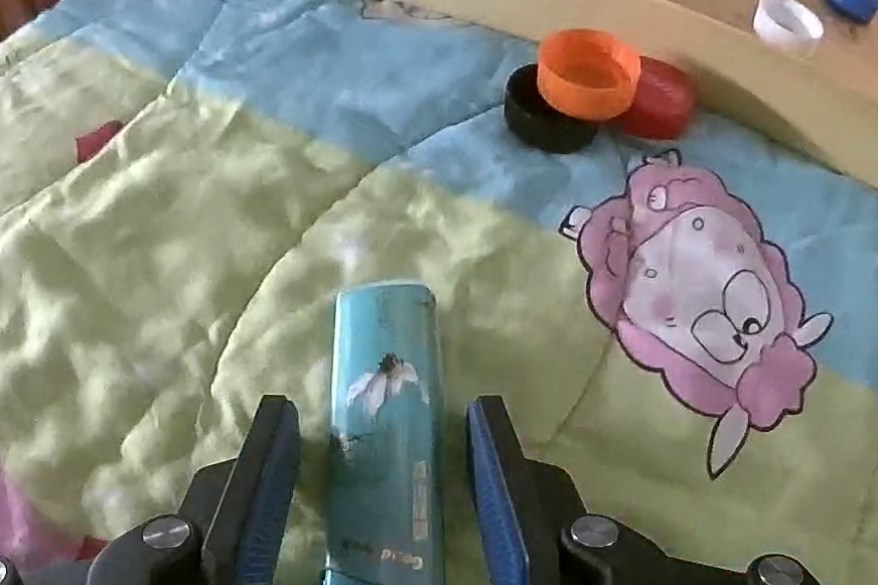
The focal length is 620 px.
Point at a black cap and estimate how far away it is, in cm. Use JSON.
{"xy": [538, 113], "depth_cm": 17.0}
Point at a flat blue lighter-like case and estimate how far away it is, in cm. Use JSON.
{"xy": [384, 470], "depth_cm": 11.3}
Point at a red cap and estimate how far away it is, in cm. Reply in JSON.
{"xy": [659, 98], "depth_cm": 17.3}
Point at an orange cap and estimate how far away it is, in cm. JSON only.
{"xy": [588, 72], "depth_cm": 16.6}
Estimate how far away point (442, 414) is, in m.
0.124
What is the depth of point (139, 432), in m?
0.129
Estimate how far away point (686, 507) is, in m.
0.113
